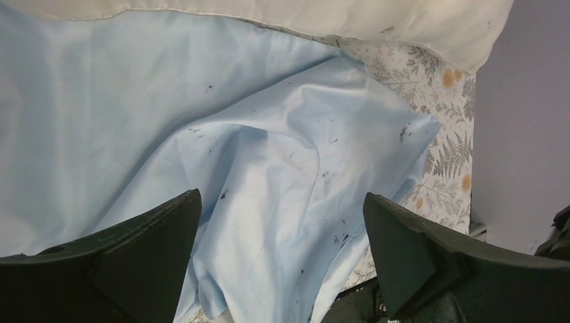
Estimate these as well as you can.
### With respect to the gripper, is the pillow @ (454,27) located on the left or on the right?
That's right.

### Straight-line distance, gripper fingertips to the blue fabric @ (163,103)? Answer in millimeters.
Around 203 mm, I'd say.

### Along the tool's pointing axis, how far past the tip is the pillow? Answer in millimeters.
Approximately 296 mm.

